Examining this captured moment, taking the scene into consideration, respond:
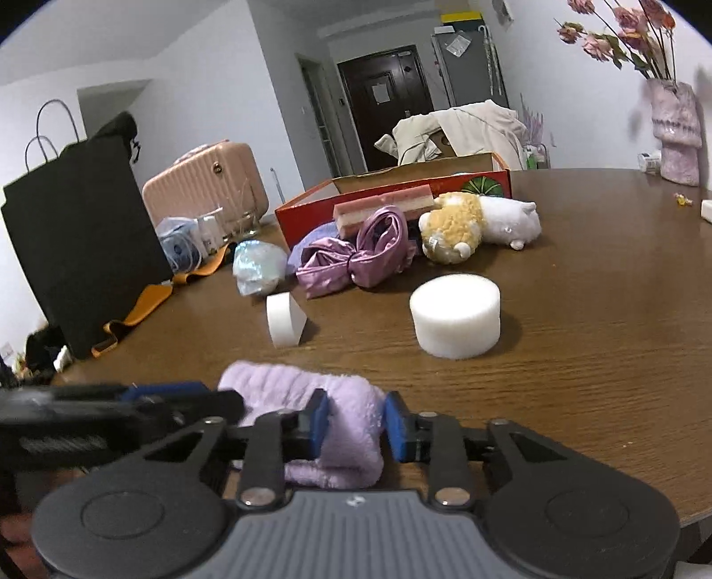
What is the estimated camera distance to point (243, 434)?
89 millimetres

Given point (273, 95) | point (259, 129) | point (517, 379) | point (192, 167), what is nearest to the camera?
point (517, 379)

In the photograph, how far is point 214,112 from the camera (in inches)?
98.61

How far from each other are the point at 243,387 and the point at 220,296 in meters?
0.298

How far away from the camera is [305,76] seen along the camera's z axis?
3.002 metres

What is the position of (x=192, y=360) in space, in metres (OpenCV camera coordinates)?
(-0.162, 0.037, 0.296)

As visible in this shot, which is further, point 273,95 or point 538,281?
point 273,95

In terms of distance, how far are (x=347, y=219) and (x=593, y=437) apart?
278mm

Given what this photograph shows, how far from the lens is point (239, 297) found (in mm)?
396

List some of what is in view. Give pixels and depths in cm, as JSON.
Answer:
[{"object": "desk", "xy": [601, 334], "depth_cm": 17.8}, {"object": "pink suitcase", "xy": [210, 178], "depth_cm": 68.5}, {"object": "black bag", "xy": [79, 240], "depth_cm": 38.2}]

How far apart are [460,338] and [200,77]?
356.8 cm

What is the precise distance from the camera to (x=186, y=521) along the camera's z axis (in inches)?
1.74

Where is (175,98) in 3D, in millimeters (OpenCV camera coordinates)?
(-1863, -2302, 2450)

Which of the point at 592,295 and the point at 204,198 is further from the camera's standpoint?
the point at 204,198

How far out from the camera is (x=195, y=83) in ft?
7.699

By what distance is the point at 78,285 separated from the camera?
0.386 metres

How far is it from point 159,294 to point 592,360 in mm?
602

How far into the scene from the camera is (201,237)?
23.52 inches
